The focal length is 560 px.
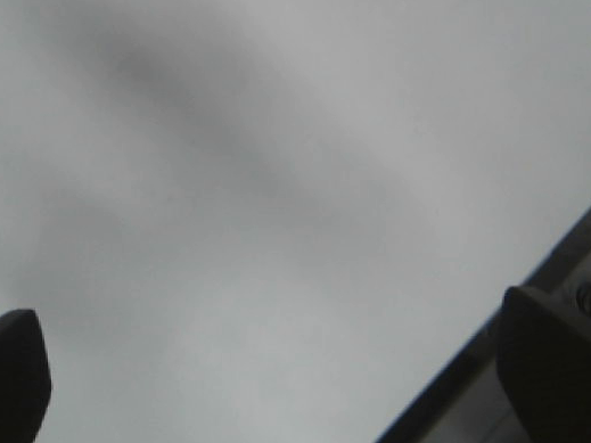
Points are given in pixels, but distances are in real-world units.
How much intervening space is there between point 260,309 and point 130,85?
10.7 centimetres

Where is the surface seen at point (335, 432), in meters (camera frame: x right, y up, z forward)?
(0.017, -0.093, 0.255)

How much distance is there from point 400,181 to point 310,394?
0.10 metres

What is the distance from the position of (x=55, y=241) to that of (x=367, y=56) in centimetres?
15.1

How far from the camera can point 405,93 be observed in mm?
250

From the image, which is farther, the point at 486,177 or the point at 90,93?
the point at 486,177

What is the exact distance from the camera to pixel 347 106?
9.59 inches

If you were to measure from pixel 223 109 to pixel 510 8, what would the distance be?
0.459 ft

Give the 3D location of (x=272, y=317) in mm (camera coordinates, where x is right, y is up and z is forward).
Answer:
(-10, -41, 244)

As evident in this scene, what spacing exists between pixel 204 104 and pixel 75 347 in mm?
111

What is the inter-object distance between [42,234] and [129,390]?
72 mm

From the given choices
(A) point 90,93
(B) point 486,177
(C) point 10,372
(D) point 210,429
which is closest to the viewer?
(C) point 10,372

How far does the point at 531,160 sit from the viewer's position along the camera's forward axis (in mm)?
268

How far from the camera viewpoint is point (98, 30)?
217mm

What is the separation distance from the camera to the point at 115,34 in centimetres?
21.8

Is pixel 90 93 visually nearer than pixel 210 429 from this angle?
Yes

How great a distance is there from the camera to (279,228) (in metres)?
0.24

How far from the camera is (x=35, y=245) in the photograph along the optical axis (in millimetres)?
218

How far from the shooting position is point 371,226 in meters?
0.25

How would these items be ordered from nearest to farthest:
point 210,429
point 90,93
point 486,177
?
point 90,93 → point 210,429 → point 486,177

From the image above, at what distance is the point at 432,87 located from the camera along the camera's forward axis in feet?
0.83

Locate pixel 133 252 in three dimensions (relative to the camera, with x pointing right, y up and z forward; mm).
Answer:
(-66, -12, 227)

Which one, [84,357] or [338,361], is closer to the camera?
[84,357]
